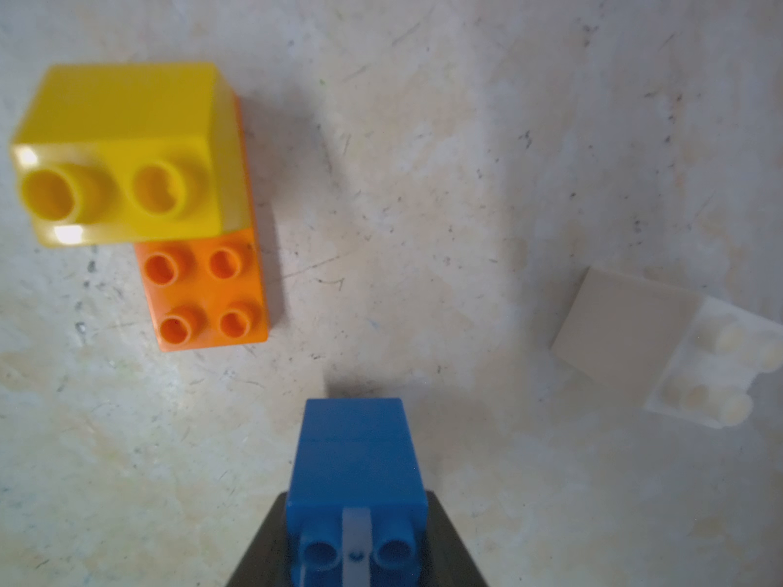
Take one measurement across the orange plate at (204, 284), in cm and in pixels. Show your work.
Real span ~ 3.0 cm
Opposite edges: (147, 299), (263, 284)
Apparent span = sqrt((263 - 147)**2 + (299 - 284)**2) = 117 px
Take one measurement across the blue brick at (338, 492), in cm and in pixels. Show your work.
Real span ~ 3.1 cm
Opposite edges: (288, 492), (424, 492)
Apparent span = 424 - 288 = 136 px
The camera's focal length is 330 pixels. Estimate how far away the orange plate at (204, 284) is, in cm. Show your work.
Distance = focal length * real span / apparent span = 330 * 3.0 / 117 = 8.5 cm
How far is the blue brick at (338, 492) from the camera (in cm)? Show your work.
Distance = focal length * real span / apparent span = 330 * 3.1 / 136 = 7.5 cm
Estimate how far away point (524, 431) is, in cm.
13.4
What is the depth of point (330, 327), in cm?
10.9
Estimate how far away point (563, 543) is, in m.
0.159
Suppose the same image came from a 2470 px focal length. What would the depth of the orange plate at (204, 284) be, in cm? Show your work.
Distance = focal length * real span / apparent span = 2470 * 3.0 / 117 = 63.3 cm
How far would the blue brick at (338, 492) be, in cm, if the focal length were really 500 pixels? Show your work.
Distance = focal length * real span / apparent span = 500 * 3.1 / 136 = 11.4 cm
